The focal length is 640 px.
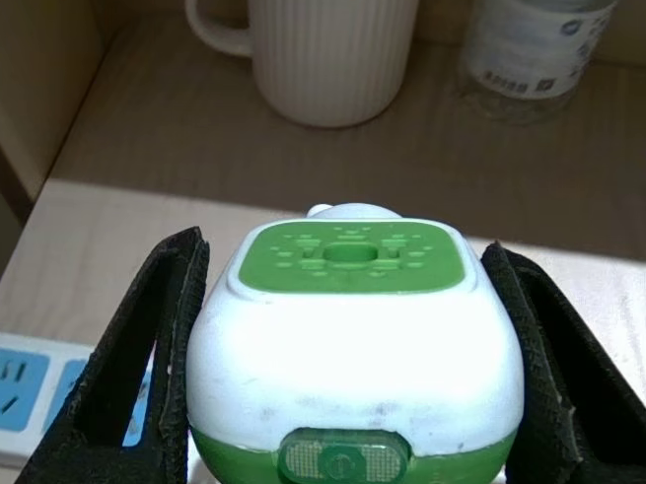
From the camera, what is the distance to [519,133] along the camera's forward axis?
0.39 meters

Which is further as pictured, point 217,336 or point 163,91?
point 163,91

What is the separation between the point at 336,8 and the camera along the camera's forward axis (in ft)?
1.04

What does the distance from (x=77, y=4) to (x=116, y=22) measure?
0.05 meters

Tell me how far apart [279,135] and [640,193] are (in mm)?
210

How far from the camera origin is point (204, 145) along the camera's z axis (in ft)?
1.26

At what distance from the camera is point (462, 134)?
0.39 meters

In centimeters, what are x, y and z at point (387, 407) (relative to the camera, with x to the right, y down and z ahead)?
(0.8, 2.0, 7.8)

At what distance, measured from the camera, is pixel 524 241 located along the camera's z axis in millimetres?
351

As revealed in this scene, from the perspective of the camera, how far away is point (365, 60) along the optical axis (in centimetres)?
34.5

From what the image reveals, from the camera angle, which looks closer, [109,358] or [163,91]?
[109,358]

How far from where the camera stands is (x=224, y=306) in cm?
8.5

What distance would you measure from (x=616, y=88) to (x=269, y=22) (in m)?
0.23

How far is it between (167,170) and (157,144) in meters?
0.02

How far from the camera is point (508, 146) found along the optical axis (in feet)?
1.27

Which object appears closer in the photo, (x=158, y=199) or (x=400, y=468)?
(x=400, y=468)

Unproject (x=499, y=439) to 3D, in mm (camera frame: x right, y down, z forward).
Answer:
(23, 26, 82)
